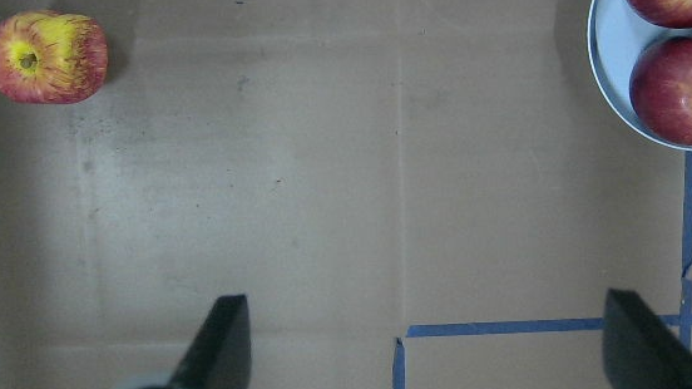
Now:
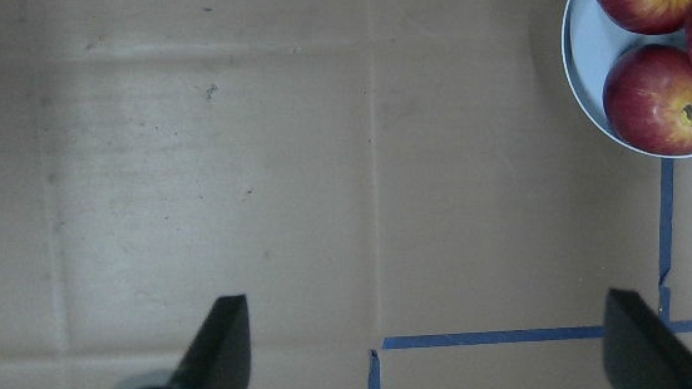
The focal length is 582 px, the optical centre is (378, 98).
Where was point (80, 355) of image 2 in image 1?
[113, 339]
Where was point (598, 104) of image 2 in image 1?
[624, 97]
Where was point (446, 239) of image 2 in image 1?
[471, 229]
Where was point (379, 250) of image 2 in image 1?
[404, 239]
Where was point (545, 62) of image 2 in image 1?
[571, 55]
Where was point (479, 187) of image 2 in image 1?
[504, 179]
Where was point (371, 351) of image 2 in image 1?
[396, 340]
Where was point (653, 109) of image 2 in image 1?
[681, 100]
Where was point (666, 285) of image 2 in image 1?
[688, 278]
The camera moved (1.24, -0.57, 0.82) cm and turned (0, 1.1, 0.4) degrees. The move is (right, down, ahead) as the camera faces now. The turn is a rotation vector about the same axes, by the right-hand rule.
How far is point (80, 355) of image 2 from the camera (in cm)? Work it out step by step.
Match in image 1: (113, 339)
Lens distortion: small
Corrected for the turn = (113, 339) rotated by (0, -1.1, -0.4) degrees = (101, 343)
Parallax in x = 101 - 80 = 21 px
Pixels from centre = 101 - 378 = -277 px
Depth = (focal length * move right - pixels from centre * move ahead) / parallax = (582 * 1.24 - (-277) * 0.82) / 21 = (721.68 - (-227.14)) / 21 = 948.82 / 21 = 45.2 cm
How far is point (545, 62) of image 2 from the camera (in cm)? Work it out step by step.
Match in image 1: (571, 55)
Lens distortion: small
Corrected for the turn = (571, 55) rotated by (0, -1.1, -0.4) degrees = (558, 54)
Parallax in x = 558 - 545 = 13 px
Pixels from centre = 558 - 378 = 180 px
Depth = (focal length * move right - pixels from centre * move ahead) / parallax = (582 * 1.24 - 180 * 0.82) / 13 = (721.68 - 147.6) / 13 = 574.08 / 13 = 44.2 cm
